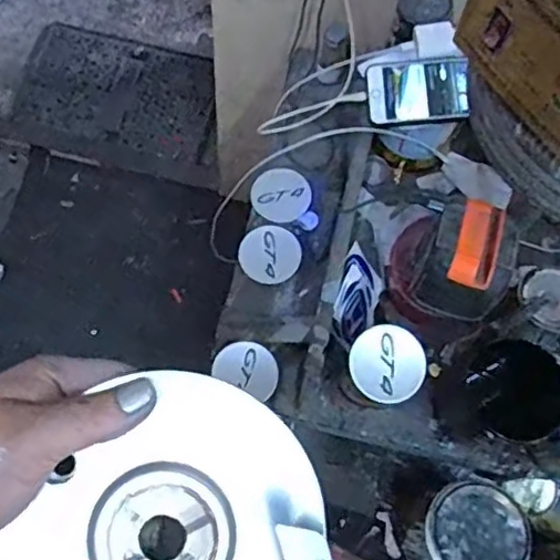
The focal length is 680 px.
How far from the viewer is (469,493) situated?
111.4 cm

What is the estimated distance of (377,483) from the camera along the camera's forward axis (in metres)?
1.301

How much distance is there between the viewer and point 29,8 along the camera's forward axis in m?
1.638

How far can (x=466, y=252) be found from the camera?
0.661m

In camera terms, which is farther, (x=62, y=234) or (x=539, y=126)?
(x=62, y=234)

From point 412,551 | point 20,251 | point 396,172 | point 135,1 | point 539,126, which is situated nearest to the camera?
point 539,126

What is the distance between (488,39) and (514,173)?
11.3 cm

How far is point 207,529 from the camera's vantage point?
0.304 meters

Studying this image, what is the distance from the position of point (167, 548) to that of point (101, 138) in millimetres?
1340

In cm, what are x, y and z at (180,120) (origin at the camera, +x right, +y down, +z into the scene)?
(-22.3, -36.1, 153.4)

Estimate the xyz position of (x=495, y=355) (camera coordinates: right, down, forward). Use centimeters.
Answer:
(22.5, 7.9, 72.1)

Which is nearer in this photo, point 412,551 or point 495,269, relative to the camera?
point 495,269

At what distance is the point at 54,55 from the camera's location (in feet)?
5.227

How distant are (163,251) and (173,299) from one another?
10.9 centimetres

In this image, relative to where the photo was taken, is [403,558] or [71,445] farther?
[403,558]

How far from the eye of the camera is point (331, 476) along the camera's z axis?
4.257 feet

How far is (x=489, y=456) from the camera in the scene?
790mm

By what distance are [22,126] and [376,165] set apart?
37.96 inches

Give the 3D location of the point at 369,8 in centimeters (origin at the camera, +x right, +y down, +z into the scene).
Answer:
(11.2, -34.2, 85.8)

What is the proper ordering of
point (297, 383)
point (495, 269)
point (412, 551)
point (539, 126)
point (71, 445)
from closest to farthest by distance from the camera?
point (71, 445) → point (539, 126) → point (495, 269) → point (297, 383) → point (412, 551)

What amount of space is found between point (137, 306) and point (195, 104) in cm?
47.7

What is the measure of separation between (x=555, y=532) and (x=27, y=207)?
4.048 feet

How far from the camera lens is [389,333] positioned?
0.687 meters
